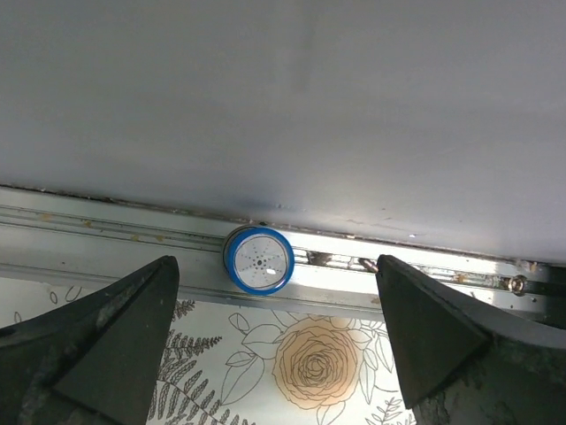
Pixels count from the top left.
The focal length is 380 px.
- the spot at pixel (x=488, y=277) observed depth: 24.3 centimetres.
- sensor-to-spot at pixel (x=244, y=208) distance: 18.9 centimetres.
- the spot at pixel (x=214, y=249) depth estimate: 21.3 centimetres.
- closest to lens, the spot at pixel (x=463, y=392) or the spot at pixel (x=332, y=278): The spot at pixel (x=463, y=392).
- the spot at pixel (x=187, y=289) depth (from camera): 20.6 centimetres.
